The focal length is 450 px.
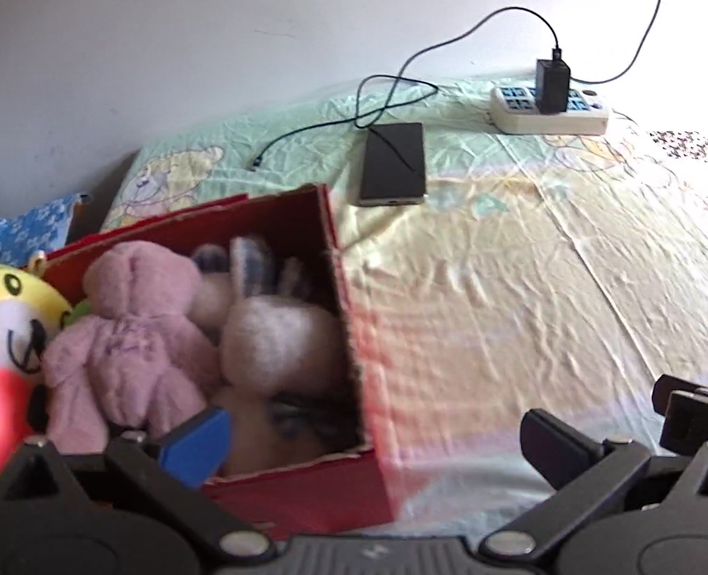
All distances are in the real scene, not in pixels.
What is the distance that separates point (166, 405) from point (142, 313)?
0.172 feet

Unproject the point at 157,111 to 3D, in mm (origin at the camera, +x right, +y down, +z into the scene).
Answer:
(-321, -286, 650)

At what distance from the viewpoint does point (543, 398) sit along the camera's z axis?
0.311 meters

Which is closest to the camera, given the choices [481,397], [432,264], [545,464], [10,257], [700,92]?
[545,464]

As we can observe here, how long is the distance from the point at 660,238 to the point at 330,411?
39.2 centimetres

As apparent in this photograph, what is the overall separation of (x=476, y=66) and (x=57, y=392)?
71.9 centimetres

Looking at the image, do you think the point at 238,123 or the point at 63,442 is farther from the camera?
the point at 238,123

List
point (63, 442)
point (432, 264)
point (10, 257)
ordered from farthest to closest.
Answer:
point (10, 257), point (432, 264), point (63, 442)

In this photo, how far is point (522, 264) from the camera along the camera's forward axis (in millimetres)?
400

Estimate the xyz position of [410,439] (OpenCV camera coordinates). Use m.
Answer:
(0.039, 0.107, 0.306)

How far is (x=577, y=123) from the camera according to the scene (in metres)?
0.524

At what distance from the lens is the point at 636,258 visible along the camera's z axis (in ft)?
1.267

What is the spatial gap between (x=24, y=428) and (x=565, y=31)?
2.820ft

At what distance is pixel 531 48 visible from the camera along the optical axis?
0.639m

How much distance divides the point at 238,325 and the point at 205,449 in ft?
0.369

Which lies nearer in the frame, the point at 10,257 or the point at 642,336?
the point at 642,336

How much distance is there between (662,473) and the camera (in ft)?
0.246

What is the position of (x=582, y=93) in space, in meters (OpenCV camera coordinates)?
(0.324, -0.283, 0.550)

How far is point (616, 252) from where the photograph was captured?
1.302 feet

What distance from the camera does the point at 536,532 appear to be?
0.060 meters

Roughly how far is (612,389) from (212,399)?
28.6 cm

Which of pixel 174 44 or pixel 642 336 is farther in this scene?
pixel 174 44

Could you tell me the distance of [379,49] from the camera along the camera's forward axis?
62.9 cm
